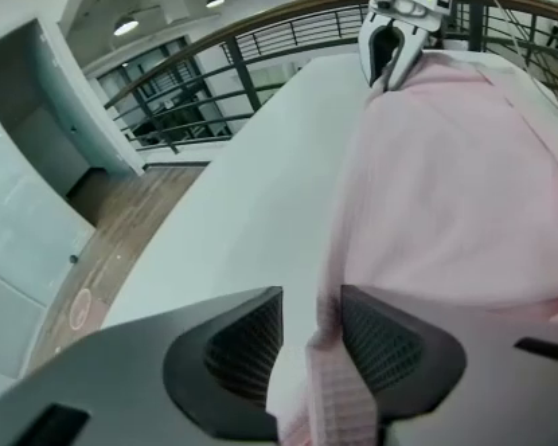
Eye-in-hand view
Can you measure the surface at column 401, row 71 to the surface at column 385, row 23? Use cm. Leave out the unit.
6.9
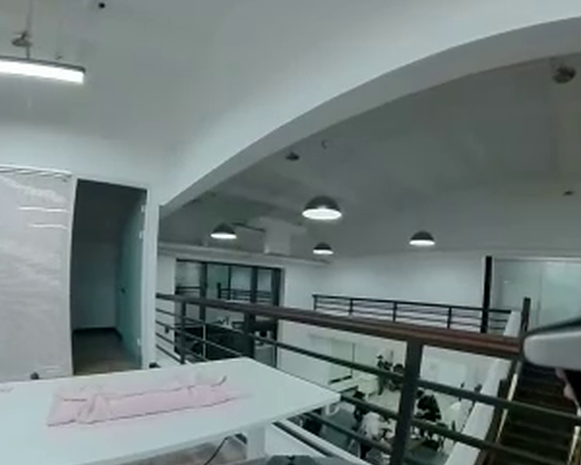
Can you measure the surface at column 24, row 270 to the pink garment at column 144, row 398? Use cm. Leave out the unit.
307.8
